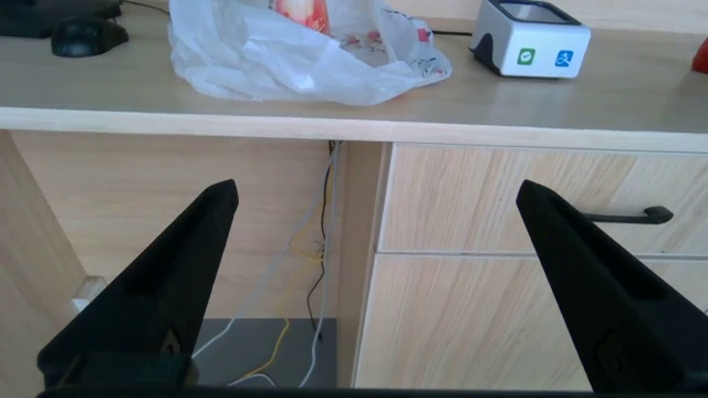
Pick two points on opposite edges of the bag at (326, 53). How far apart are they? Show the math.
Actual size ~ 28.2 cm
Edges: (170, 53), (441, 53)
Size in the image = 441 - 170 = 271 px
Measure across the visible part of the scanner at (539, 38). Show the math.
Actual size ~ 13.2 cm
Edges: (473, 36), (590, 41)
Size in the image = sqrt((590 - 473)**2 + (41 - 36)**2) = 117 px
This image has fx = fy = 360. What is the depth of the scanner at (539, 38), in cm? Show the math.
Distance from the camera = focal length * actual size / size in the image = 360 * 13.2 / 117 = 40.6 cm
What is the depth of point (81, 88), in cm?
33.6
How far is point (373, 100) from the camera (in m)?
0.276
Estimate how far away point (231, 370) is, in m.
1.069
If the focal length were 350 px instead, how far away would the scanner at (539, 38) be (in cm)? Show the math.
Distance from the camera = focal length * actual size / size in the image = 350 * 13.2 / 117 = 39.5 cm
